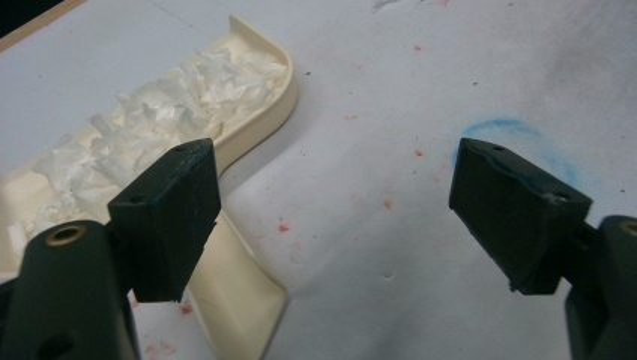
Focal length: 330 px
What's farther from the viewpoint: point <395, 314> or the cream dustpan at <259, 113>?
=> The cream dustpan at <259, 113>.
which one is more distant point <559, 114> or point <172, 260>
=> Point <559, 114>.
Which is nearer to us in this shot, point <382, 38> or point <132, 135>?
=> Point <132, 135>.
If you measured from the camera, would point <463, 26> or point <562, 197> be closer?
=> Point <562, 197>.
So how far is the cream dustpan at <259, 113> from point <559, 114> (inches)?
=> 5.3 in.
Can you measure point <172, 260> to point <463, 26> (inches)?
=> 7.5 in.
